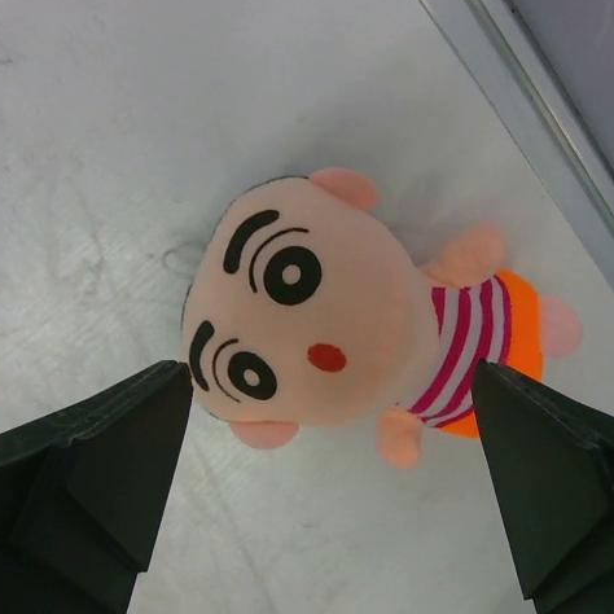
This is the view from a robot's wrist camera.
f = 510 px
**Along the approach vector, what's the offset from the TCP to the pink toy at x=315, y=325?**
Around 3.0 cm to go.

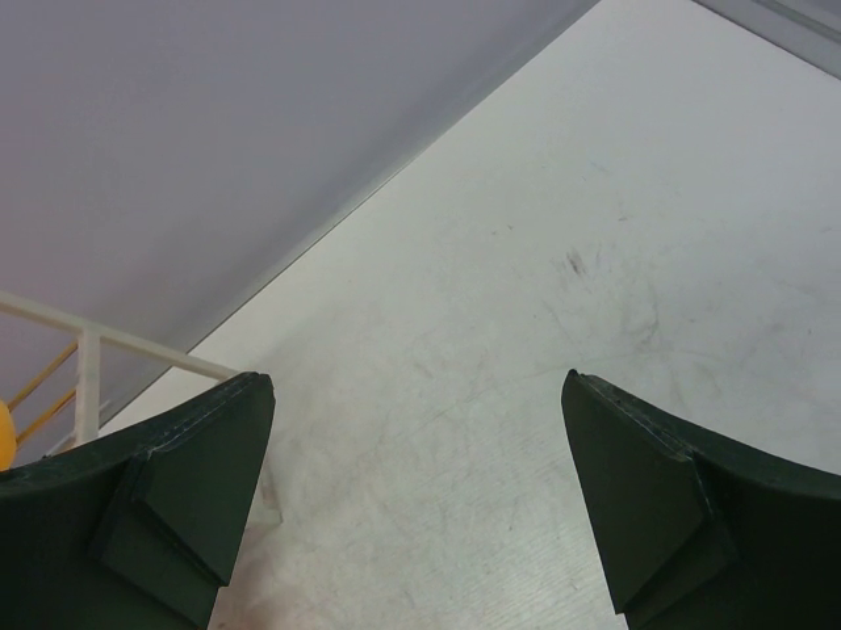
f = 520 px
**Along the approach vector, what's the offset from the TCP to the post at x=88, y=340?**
Around 19.4 cm to go.

